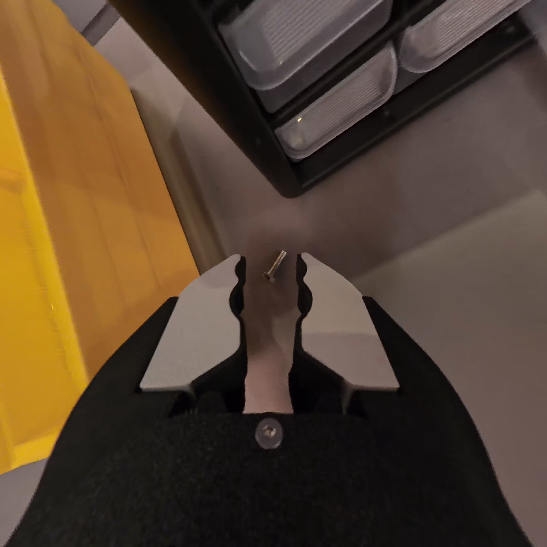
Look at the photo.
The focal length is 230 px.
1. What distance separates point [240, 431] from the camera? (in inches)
1.9 inches
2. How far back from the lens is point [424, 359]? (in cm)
6.9 centimetres
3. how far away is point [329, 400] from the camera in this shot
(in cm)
5.8 centimetres
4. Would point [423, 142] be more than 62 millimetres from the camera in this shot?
yes
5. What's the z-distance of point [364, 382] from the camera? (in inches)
2.5 inches
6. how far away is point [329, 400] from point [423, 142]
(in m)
0.157 metres
